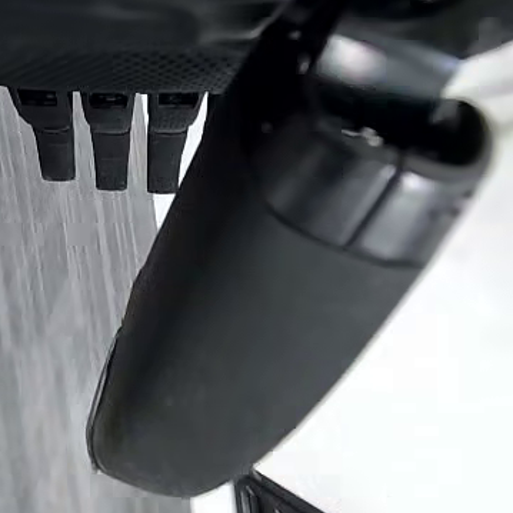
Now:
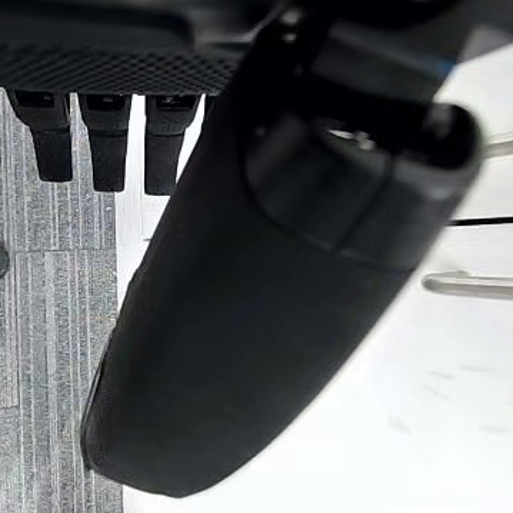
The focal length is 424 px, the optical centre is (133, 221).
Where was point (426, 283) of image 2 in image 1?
hidden
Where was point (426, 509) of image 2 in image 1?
[473, 288]
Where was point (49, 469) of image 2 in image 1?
hidden
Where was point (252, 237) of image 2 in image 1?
on the gripper
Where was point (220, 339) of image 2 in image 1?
on the gripper
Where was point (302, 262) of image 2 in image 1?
on the gripper
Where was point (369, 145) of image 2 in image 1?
on the gripper
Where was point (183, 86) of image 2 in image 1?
on the gripper
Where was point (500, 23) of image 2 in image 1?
on the gripper
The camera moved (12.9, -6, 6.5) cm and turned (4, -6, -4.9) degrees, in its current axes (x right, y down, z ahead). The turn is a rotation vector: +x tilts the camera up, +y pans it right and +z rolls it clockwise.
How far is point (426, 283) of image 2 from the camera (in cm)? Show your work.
Same point in image 1: hidden, so can't triangulate
Depth ≈ 22.7 cm
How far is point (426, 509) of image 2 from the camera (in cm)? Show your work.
Same point in image 1: (473, 288)
Lens distortion: small
Without the rotation = (473, 288) rotated by (-4, 6, 4.9) degrees = (550, 361)
Shift in y = 361 - 509 = -148 px
Pixels from centre = 361 - 221 = 140 px
Depth = (focal length · move down - pixels from centre · move ahead) / shift = (424 · (-6) - 140 · 6.5) / (-148) = (-2544 - 910) / (-148) = -3454 / (-148) = 23.3 cm
